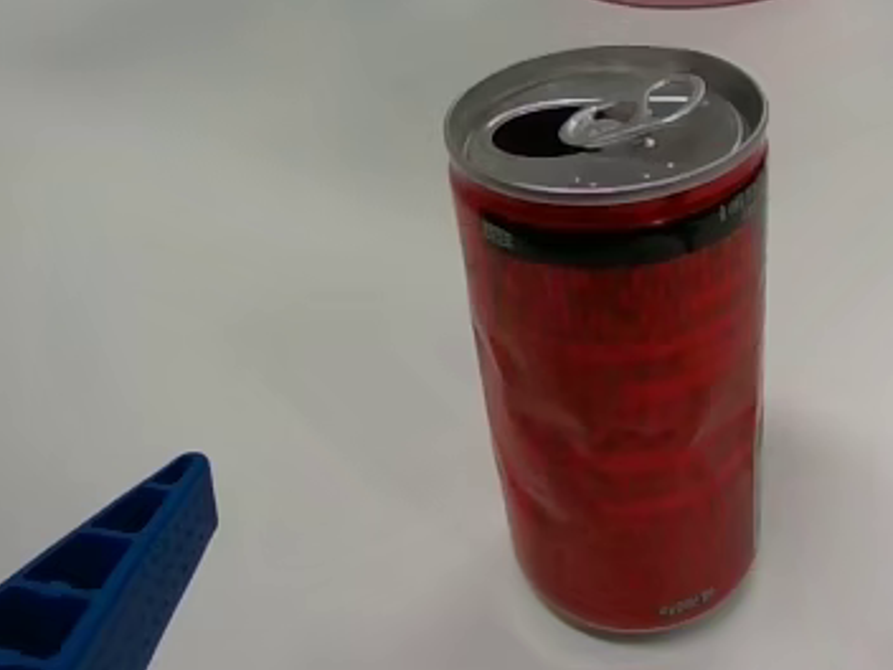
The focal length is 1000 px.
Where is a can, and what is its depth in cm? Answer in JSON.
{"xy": [615, 247], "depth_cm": 14.5}
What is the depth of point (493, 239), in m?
0.152
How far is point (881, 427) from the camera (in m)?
0.236
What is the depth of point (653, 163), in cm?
14.9
